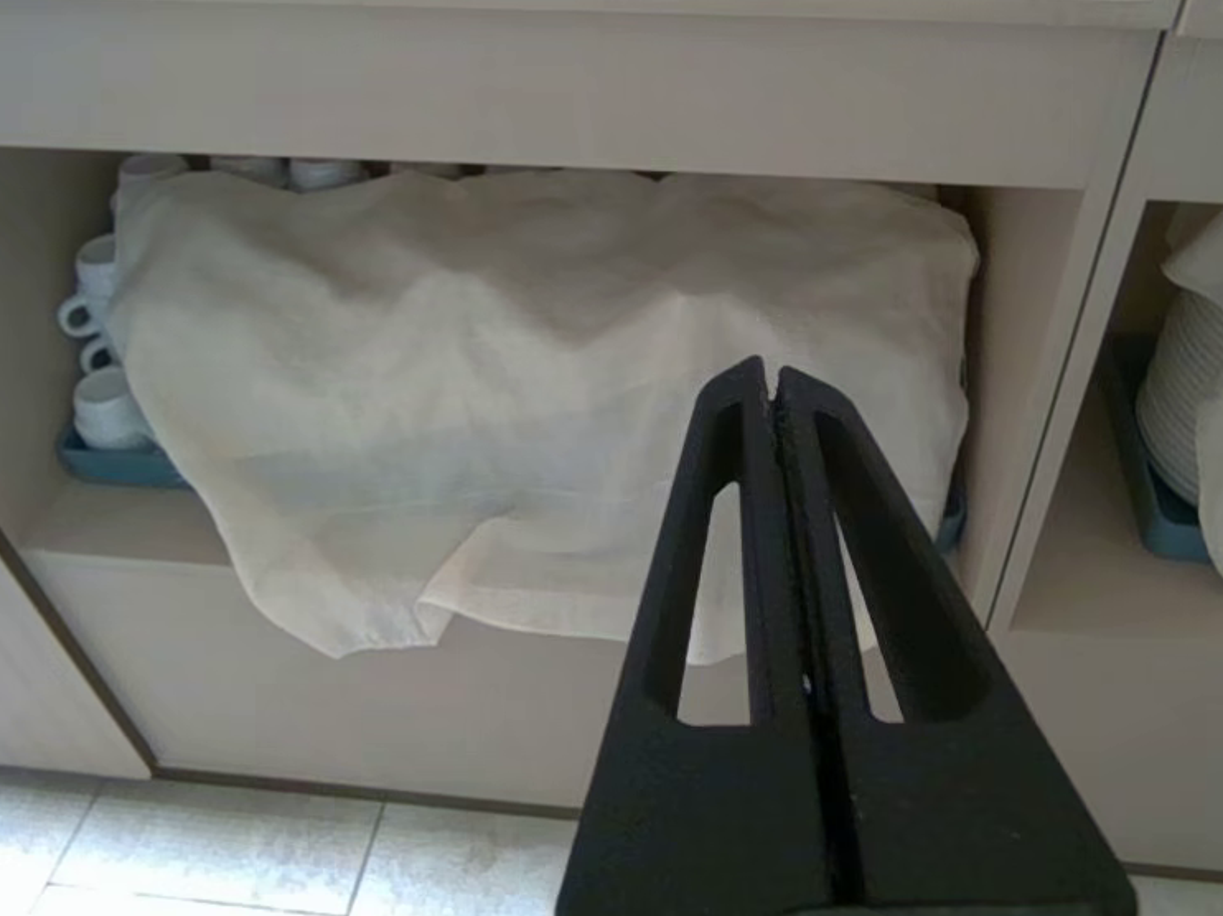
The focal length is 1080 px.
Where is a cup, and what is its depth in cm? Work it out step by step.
Pixel: (109, 414)
Opposite edges: (87, 374), (122, 448)
Apparent size = √((122 − 87)² + (448 − 374)²) = 82 px
Actual size ≈ 7.3 cm
Depth = focal length × actual size / apparent size = 1080 × 7.3 / 82 = 96.1 cm
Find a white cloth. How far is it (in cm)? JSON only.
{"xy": [424, 348], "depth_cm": 85.3}
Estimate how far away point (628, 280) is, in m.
0.830
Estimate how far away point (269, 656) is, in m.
0.985
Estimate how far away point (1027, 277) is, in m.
0.705
